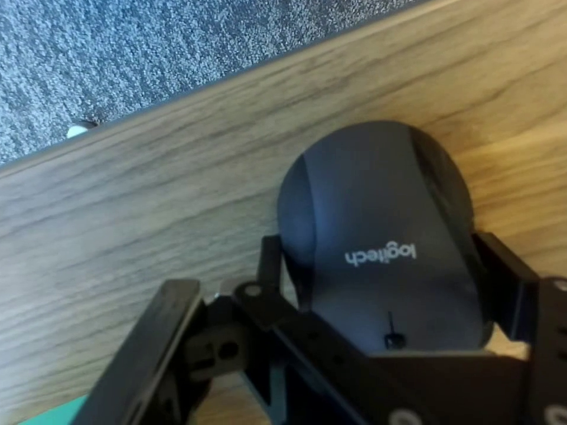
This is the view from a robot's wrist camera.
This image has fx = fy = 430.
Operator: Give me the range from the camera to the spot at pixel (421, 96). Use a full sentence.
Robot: From the viewpoint of this photo, the spot at pixel (421, 96) is 14.3 cm away.
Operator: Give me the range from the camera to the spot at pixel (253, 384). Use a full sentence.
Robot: From the viewpoint of this photo, the spot at pixel (253, 384) is 11.7 cm away.
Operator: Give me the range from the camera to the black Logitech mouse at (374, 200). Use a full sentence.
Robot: From the viewpoint of this photo, the black Logitech mouse at (374, 200) is 13.2 cm away.
